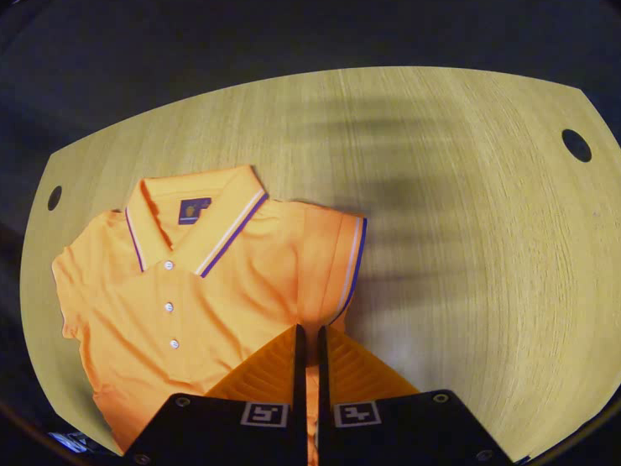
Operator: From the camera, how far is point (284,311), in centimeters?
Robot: 21.2 cm, roughly.
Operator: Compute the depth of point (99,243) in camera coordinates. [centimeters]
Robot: About 26.5 cm.
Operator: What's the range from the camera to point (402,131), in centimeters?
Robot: I'd say 24.7 cm.
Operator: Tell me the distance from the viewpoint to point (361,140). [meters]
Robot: I'd say 0.252 m.
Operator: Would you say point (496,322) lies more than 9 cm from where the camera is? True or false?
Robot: true
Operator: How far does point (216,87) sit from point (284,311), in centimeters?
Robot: Around 33.7 cm.
